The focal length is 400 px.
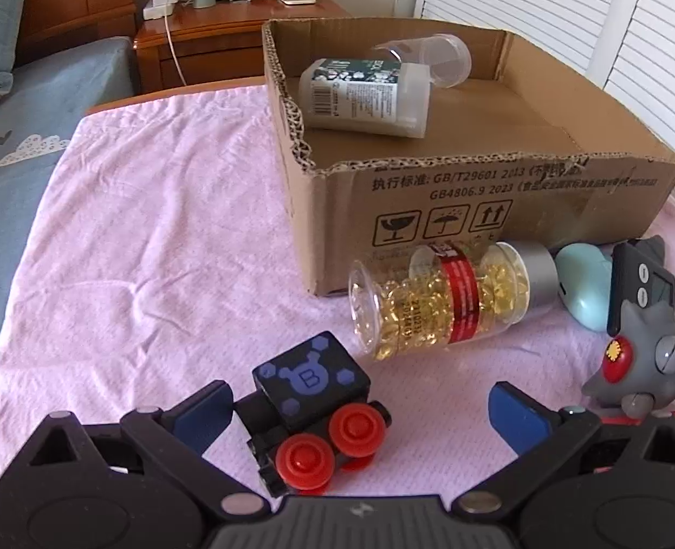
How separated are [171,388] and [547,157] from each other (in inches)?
7.80

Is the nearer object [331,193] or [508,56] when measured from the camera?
[331,193]

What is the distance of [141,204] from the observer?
23.8cm

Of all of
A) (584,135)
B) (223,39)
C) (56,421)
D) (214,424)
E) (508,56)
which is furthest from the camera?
(223,39)

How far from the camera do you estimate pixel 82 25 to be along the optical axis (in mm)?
689

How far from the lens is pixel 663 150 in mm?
201

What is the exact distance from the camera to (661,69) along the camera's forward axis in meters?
0.40

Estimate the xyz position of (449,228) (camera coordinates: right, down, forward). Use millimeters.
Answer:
(51, -21, 180)

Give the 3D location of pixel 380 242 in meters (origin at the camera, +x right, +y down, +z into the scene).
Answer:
(0.018, -0.014, 0.176)

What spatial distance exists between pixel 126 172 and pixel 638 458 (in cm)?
31.5

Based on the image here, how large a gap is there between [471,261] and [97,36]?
1.03 m

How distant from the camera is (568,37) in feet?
1.94

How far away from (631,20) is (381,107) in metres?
0.56

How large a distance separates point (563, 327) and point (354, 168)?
0.14 m

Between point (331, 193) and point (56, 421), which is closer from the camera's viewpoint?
point (56, 421)

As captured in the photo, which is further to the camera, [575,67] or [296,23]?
[575,67]

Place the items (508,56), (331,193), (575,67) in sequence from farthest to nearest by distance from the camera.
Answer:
(575,67), (508,56), (331,193)

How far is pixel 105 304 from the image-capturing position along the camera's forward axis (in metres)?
0.19

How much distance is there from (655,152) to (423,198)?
0.20 metres

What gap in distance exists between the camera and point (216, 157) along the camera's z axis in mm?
271

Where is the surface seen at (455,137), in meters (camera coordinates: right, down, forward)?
(0.086, -0.102, 0.278)

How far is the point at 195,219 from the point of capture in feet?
0.76

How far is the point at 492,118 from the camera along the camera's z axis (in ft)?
1.01
